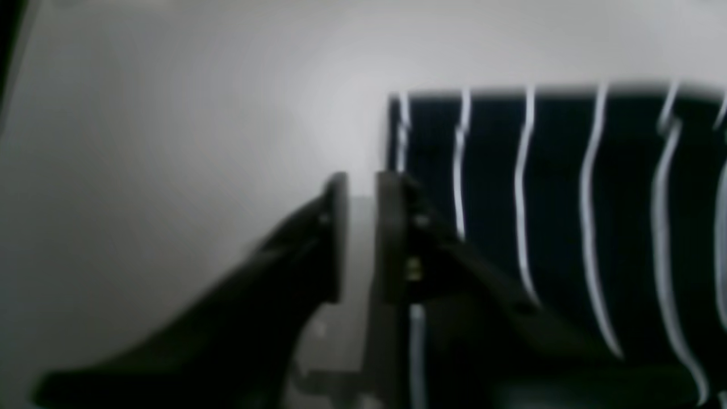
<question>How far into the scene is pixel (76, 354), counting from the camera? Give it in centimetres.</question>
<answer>The range from the camera to pixel (76, 354) is 20.8 centimeters.</answer>
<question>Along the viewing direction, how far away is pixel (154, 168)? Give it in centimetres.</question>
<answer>Measured from the camera, pixel (154, 168) is 19.4 centimeters away.</answer>
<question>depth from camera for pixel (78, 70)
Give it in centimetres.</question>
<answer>The depth at pixel (78, 70) is 21.4 centimeters.</answer>
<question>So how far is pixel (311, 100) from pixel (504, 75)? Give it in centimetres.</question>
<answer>Between pixel (311, 100) and pixel (504, 75), the distance is 9.6 centimeters.</answer>
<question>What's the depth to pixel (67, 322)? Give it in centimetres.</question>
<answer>The range from the camera to pixel (67, 322) is 21.0 centimeters.</answer>
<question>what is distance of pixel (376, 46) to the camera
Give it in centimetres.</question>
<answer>Pixel (376, 46) appears at a camera distance of 15.6 centimeters.</answer>
